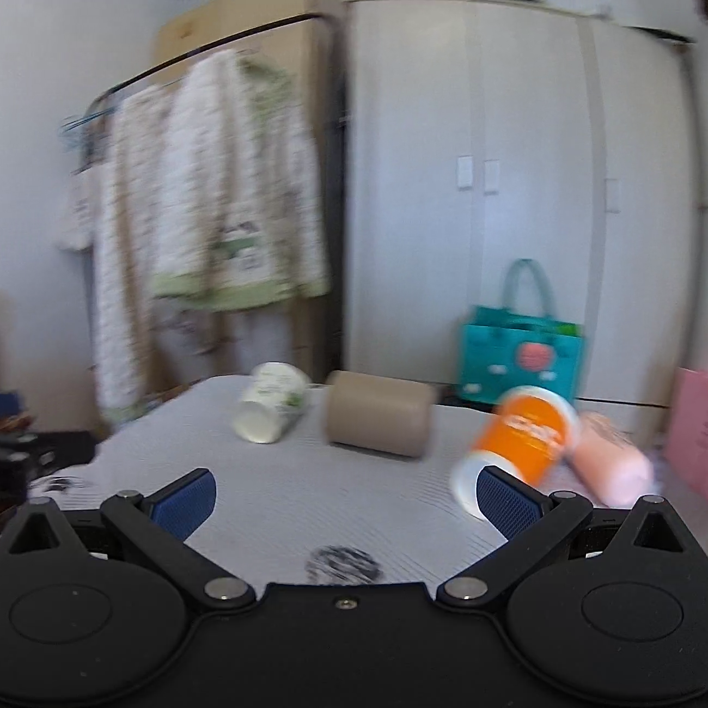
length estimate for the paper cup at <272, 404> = 95 millimeters
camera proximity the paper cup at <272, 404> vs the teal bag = The paper cup
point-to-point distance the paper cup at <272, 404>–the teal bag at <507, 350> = 631 millimeters
